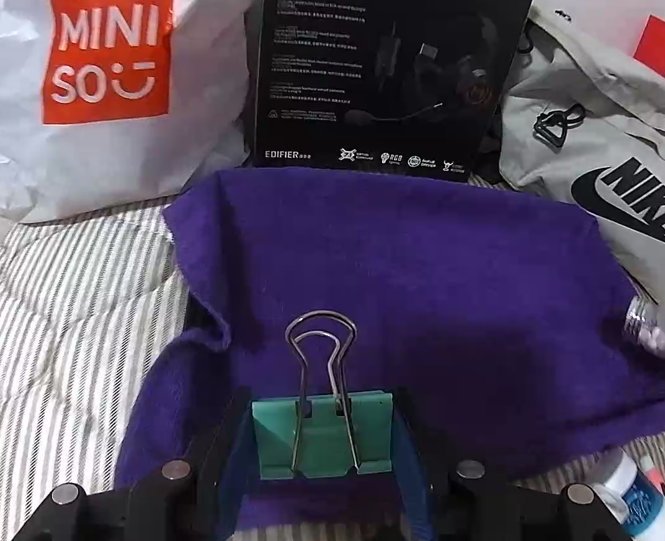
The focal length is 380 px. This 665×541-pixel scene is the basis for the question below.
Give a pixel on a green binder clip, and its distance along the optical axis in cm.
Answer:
[323,434], 10.3 cm

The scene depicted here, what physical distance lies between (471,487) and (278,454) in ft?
0.197

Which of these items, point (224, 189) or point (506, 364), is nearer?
point (506, 364)

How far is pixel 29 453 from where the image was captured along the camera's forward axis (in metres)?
0.138

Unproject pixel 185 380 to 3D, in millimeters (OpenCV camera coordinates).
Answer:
(-62, 46, 149)

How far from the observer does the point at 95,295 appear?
215mm

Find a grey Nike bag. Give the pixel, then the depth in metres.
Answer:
[638,198], 0.260 metres

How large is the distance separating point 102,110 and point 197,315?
14.3 centimetres

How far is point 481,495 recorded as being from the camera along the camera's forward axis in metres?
0.062

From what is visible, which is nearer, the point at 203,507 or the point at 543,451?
the point at 203,507

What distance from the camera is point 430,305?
0.239 meters

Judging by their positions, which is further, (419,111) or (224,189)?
(419,111)

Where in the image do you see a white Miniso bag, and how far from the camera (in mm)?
[105,43], 159 mm

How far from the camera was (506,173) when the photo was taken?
356mm

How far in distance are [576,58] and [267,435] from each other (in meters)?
0.339

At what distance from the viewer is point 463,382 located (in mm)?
204

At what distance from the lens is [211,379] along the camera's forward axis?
165mm

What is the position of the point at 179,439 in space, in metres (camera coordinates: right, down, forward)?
(-0.060, 0.065, 0.130)

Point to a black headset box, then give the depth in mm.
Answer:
[390,43], 254 mm

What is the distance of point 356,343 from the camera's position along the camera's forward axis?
0.212 metres

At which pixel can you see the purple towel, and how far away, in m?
(390, 272), 0.254 m

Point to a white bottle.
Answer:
(638, 502)

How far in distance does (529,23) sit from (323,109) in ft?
0.707
